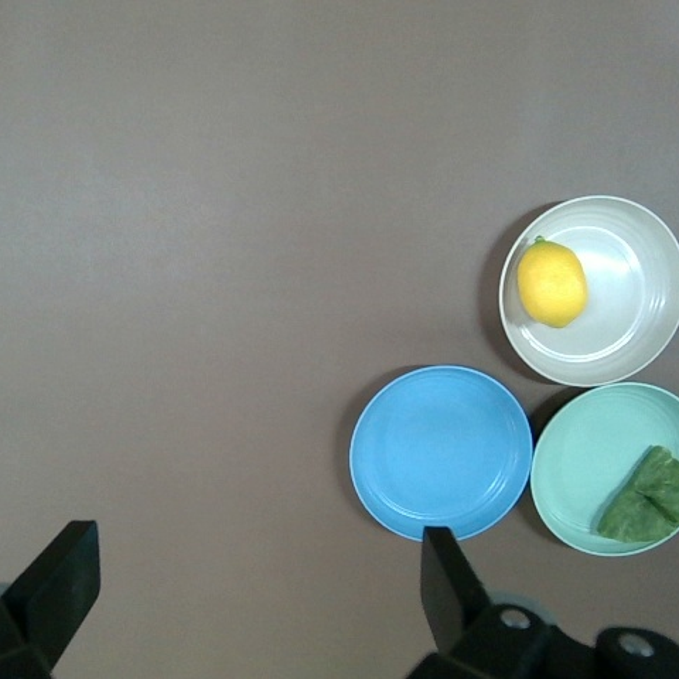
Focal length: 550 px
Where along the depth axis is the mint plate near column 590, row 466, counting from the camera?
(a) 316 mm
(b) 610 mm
b

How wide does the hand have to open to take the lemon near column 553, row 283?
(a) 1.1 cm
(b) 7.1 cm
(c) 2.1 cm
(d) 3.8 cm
b

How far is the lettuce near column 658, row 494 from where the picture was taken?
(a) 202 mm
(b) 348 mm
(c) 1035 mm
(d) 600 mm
d

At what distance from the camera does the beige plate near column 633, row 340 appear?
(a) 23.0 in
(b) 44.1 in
a

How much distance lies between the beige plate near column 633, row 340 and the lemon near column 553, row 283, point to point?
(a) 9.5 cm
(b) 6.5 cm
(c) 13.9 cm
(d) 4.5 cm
c

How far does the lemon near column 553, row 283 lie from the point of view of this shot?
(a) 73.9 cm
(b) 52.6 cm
b

